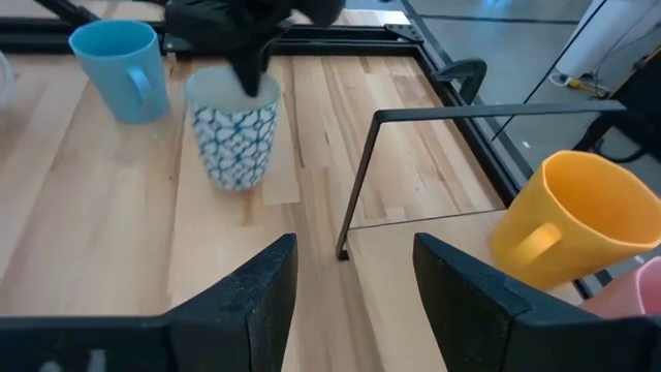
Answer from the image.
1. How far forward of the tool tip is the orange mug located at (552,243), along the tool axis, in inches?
4 inches more.
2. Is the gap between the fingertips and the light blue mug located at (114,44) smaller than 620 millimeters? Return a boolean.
True
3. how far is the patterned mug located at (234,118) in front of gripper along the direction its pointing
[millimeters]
That'd be 189 millimeters.
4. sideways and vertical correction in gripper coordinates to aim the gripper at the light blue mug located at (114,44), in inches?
Move the gripper 11 inches to the left and 3 inches up.
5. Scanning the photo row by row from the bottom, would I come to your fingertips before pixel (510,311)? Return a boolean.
False.
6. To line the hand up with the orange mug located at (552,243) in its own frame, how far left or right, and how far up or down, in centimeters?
The sideways and vertical offset from the gripper's axis to the orange mug located at (552,243) is 14 centimeters to the right and 6 centimeters down.
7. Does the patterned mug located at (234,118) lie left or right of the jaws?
From what I can see, left.
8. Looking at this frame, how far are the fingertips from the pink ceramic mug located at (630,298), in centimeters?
20 centimeters in a straight line.
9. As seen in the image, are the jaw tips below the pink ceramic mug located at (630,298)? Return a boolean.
False.
